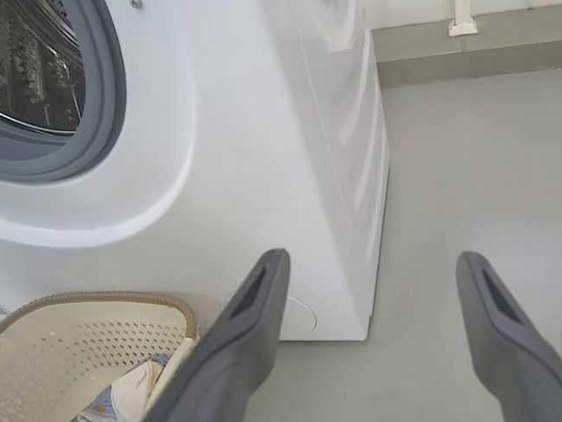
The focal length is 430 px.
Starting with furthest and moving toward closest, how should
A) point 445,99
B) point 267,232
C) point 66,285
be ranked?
point 445,99
point 66,285
point 267,232

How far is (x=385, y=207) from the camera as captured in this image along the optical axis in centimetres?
69.5

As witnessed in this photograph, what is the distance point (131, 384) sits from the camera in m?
0.53

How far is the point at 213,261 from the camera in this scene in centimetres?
45.9

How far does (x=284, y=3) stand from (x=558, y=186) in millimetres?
553

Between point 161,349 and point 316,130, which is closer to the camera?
point 316,130

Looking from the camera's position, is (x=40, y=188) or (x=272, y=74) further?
(x=40, y=188)

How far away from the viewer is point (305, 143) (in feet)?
1.08

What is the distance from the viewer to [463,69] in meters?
0.93

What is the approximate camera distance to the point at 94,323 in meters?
0.58

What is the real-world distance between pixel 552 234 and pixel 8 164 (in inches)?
25.84

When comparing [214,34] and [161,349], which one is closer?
[214,34]

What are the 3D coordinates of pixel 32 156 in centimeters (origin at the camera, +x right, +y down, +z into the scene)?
(-24.0, -5.4, 45.8)

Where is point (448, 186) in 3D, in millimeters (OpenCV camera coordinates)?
(284, -41, 693)

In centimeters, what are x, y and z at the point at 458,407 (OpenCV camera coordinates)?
(18.4, 20.7, 43.1)

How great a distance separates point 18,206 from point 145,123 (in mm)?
215

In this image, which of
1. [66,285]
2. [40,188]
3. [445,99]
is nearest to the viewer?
[40,188]

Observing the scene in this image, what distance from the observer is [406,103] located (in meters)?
0.94

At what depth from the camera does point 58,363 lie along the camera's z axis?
606mm

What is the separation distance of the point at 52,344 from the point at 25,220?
7.07 inches

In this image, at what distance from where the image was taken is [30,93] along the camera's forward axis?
0.54 m

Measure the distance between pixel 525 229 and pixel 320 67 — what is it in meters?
0.41

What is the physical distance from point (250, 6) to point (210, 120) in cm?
9.6
